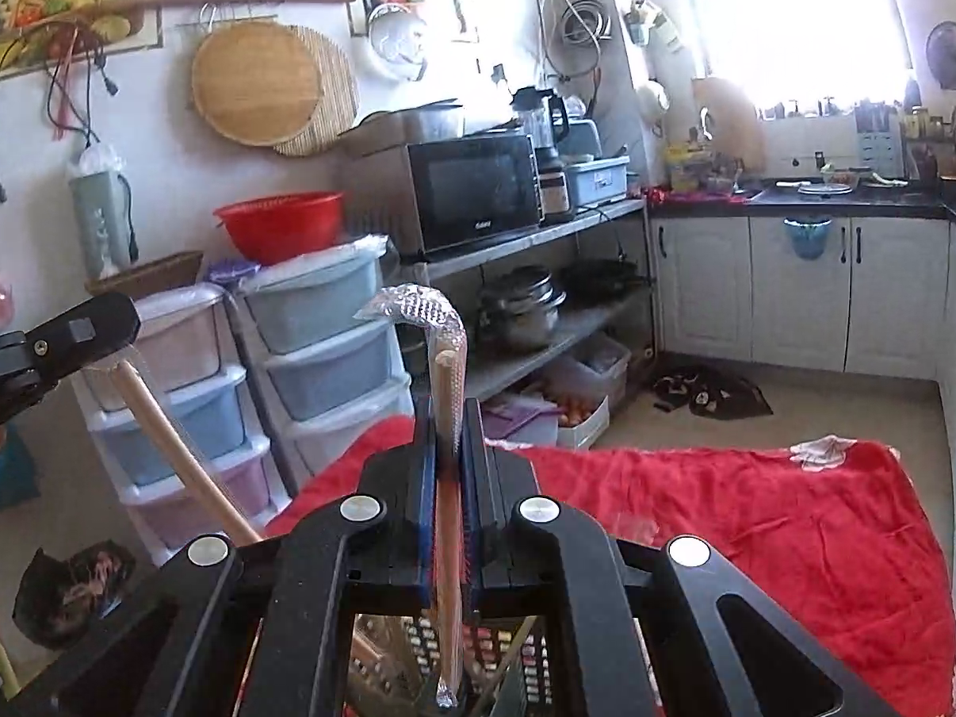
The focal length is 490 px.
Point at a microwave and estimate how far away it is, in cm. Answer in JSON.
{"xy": [435, 195], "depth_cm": 112.8}
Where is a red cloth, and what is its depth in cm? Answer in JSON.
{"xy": [823, 568], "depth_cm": 30.2}
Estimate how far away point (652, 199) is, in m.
1.785
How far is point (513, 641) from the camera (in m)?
0.251
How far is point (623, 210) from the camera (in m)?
1.674
